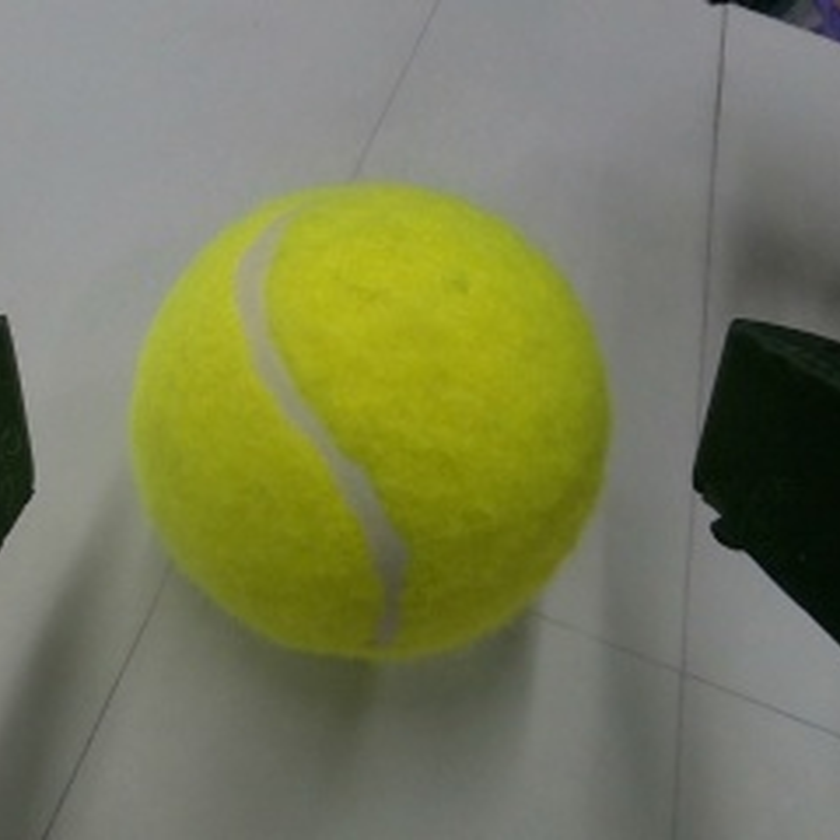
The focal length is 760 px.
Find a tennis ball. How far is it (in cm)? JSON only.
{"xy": [369, 411], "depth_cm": 8.0}
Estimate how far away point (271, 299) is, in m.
0.08
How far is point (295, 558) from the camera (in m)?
0.08
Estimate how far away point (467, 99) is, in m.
0.22
